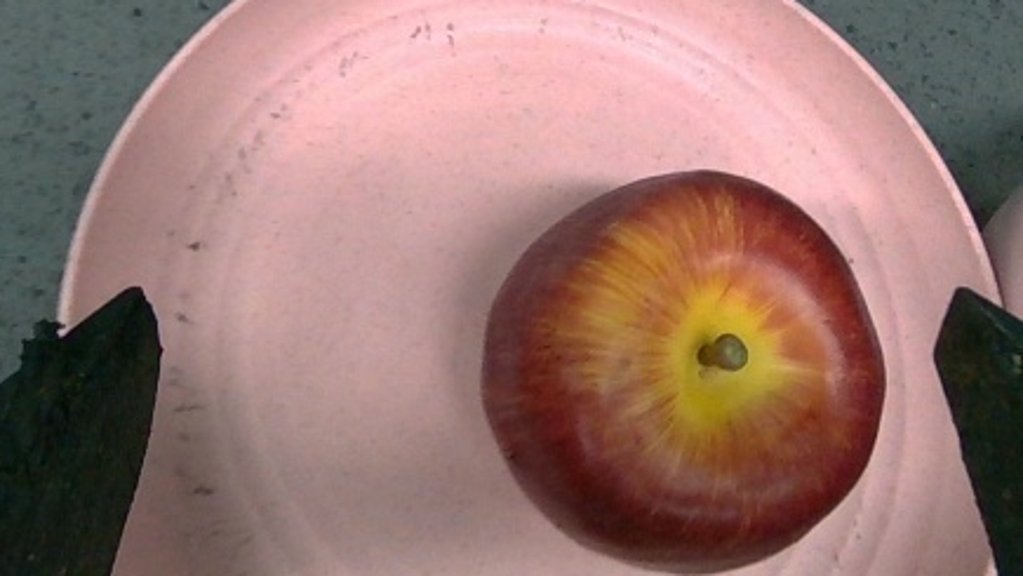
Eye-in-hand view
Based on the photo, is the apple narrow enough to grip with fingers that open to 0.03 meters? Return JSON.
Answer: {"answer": false}
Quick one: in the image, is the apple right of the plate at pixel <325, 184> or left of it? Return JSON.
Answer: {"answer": "right"}
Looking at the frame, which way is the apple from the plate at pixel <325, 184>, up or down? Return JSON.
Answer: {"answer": "down"}
